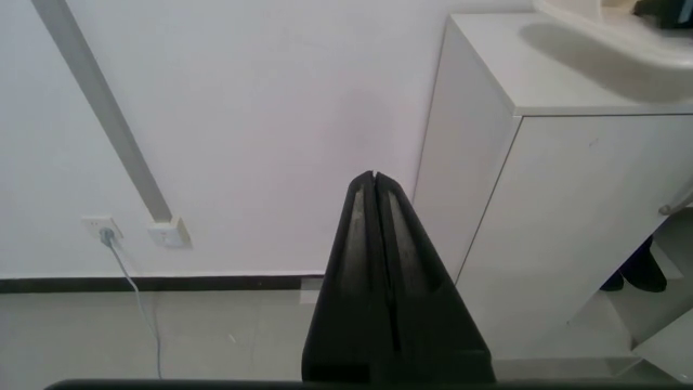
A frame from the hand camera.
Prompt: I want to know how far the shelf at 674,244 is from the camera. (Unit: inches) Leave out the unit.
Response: 23.3

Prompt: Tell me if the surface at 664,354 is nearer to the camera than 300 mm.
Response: no

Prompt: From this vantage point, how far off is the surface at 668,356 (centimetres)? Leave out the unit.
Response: 62.0

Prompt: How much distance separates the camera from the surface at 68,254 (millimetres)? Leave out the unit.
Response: 764

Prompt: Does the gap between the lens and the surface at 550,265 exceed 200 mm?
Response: yes

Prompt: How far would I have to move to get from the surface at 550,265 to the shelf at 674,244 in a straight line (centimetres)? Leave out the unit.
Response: 34.2

